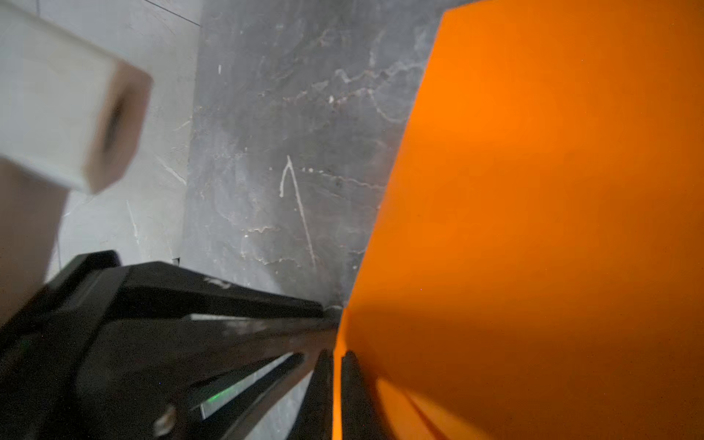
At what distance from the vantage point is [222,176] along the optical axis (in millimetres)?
264

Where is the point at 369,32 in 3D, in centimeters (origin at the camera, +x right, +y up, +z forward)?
(1.3, 7.3, 10.1)

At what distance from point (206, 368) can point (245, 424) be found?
0.036 metres

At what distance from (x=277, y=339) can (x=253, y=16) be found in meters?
0.229

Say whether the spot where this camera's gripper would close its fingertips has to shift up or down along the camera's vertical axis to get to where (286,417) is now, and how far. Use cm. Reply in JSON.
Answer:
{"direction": "down", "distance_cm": 6.4}

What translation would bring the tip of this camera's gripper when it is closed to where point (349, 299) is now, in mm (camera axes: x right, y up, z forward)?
(7, 17, 15)

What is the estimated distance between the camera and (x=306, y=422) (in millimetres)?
61

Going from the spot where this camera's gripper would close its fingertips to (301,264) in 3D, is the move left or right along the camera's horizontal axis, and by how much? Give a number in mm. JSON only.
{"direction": "left", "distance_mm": 19}

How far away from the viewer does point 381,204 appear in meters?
0.096

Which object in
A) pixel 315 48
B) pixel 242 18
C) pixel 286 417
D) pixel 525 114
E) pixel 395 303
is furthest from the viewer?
pixel 242 18

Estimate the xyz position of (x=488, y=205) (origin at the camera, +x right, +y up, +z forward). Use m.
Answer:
(0.039, 0.004, 0.063)

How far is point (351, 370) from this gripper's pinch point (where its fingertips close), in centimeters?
1.7

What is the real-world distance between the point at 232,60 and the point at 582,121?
276mm

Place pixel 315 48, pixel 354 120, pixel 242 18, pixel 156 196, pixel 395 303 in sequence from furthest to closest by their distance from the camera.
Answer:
pixel 156 196
pixel 242 18
pixel 315 48
pixel 354 120
pixel 395 303

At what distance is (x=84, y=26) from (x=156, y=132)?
5.94 inches

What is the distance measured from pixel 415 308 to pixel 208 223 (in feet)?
0.959

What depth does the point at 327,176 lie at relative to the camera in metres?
0.123

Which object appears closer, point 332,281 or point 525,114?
point 525,114

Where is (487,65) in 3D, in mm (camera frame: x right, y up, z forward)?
(39, 38, 65)

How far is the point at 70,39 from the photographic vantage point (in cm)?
4.8

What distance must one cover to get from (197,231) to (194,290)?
0.305m

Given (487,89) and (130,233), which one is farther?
(130,233)

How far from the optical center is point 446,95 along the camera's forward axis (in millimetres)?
73

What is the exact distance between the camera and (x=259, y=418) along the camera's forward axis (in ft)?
0.318

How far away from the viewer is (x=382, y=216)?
92mm

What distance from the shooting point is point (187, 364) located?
0.072 meters
